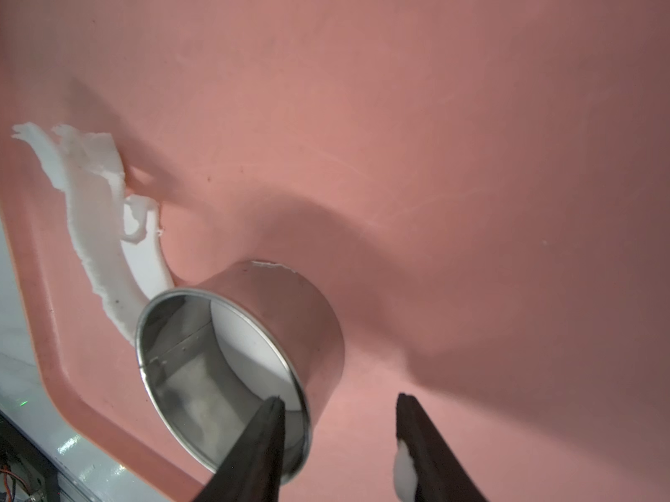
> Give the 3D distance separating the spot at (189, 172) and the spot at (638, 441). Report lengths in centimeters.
I'd say 17.8 centimetres.
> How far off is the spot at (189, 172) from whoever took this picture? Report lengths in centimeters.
I'd estimate 11.8 centimetres.
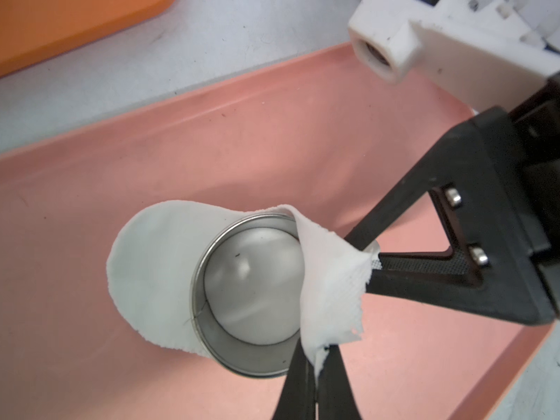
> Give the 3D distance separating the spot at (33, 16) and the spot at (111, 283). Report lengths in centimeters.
I'd say 14.1 centimetres.
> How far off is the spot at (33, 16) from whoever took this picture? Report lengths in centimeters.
I'd estimate 14.0 centimetres.
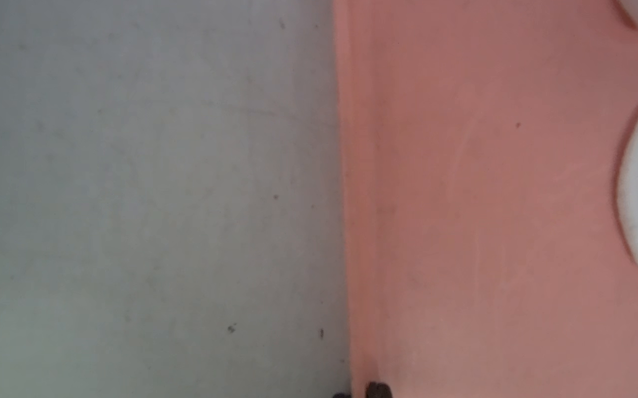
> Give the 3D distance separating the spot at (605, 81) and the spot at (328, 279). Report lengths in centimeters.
I'd say 8.5 centimetres.
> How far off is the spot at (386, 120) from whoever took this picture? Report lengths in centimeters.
I'd estimate 8.0 centimetres.
